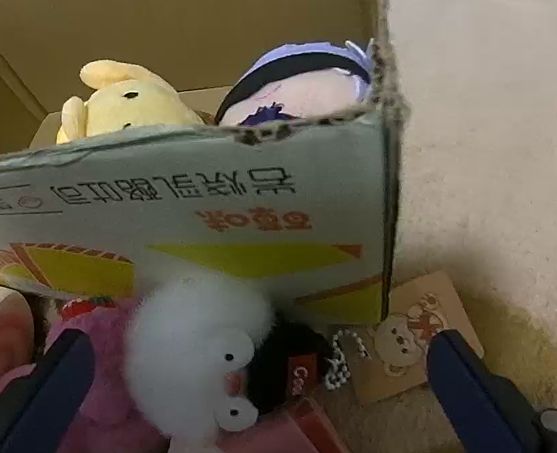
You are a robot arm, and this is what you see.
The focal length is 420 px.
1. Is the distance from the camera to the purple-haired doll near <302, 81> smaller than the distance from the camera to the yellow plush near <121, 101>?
Yes
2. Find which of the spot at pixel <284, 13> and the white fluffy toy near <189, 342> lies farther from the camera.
The spot at pixel <284, 13>
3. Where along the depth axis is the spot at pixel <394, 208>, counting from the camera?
85 millimeters
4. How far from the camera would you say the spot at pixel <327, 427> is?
121 millimeters
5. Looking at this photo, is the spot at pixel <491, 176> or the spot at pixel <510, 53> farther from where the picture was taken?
The spot at pixel <510, 53>
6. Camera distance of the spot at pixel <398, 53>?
239 millimeters
